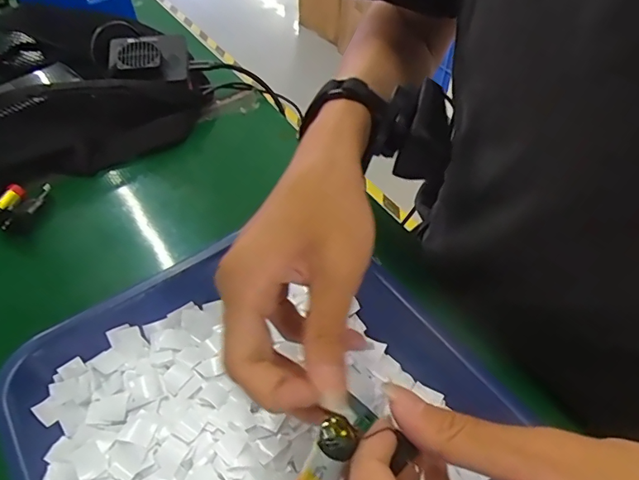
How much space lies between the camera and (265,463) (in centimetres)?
26.0

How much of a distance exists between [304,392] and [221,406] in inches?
3.95

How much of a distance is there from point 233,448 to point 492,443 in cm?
15.2

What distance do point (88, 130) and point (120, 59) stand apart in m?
0.081

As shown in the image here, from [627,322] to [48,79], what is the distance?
52.7cm

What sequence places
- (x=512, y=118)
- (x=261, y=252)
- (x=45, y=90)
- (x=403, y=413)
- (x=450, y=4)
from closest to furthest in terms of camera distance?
(x=403, y=413) < (x=261, y=252) < (x=512, y=118) < (x=450, y=4) < (x=45, y=90)

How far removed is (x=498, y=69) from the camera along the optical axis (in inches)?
9.21

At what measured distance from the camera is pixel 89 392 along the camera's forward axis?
0.950 ft

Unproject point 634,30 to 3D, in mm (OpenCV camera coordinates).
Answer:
(104, -69, 166)

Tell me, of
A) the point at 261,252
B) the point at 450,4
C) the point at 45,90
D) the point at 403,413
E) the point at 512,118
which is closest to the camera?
the point at 403,413

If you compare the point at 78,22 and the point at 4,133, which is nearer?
the point at 4,133

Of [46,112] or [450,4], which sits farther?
[46,112]

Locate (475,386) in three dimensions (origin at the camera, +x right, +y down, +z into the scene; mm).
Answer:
(93, 87, 284)

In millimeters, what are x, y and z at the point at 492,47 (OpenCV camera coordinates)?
(83, -93, 237)

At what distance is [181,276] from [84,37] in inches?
13.55

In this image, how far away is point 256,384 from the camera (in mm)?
205

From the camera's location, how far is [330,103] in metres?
0.280

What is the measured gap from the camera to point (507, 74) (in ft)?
0.745

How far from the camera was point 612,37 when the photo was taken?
17.3cm

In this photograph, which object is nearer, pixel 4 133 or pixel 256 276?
pixel 256 276

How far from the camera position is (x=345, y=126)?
256mm

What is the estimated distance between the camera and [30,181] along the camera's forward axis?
0.421m

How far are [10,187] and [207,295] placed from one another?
0.723ft
